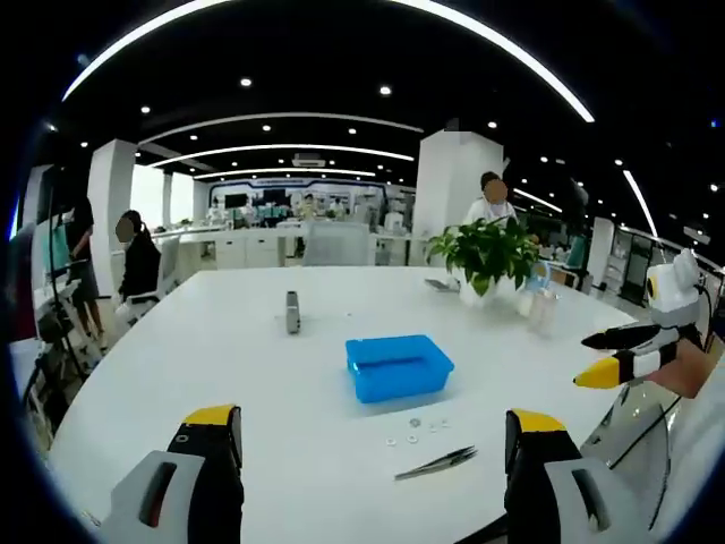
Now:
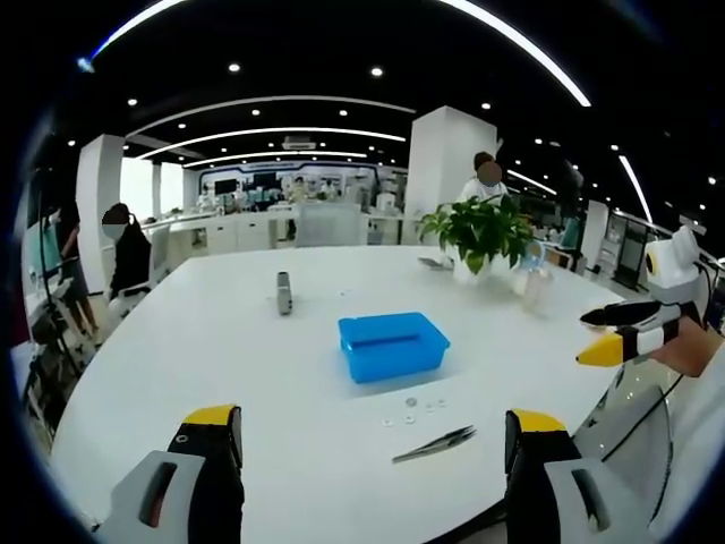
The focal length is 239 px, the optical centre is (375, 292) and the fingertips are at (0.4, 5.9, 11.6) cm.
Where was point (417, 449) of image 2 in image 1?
[420, 467]
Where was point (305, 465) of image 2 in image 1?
[308, 479]
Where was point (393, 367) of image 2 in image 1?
[398, 388]
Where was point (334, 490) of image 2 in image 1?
[336, 504]
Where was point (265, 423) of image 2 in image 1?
[269, 437]
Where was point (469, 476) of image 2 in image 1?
[469, 494]
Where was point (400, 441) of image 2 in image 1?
[403, 459]
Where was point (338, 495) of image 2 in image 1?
[339, 509]
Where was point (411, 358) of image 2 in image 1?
[416, 380]
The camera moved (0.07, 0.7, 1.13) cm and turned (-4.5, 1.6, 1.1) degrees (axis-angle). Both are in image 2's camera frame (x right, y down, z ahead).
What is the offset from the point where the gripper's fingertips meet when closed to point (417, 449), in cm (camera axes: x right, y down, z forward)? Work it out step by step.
In image 1: (420, 467)
Lens distortion: too large to triangulate
Depth by eye ≈ 25.0 cm
Right of the camera ≈ 5.3 cm
Down from the camera ≈ 19.5 cm
Offset = (right, down, depth) - fingertips = (5.3, 19.5, 25.0) - (0.4, 5.9, 11.6) = (4.9, 13.6, 13.4) cm
Between the fingers? no
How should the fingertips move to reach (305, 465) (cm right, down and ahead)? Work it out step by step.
In image 1: (308, 479)
Lens distortion: too large to triangulate
Depth by eye ≈ 21.6 cm
Right of the camera ≈ -8.2 cm
Down from the camera ≈ 20.0 cm
Offset = (right, down, depth) - fingertips = (-8.2, 20.0, 21.6) - (0.4, 5.9, 11.6) = (-8.6, 14.1, 10.0) cm
Between the fingers? no
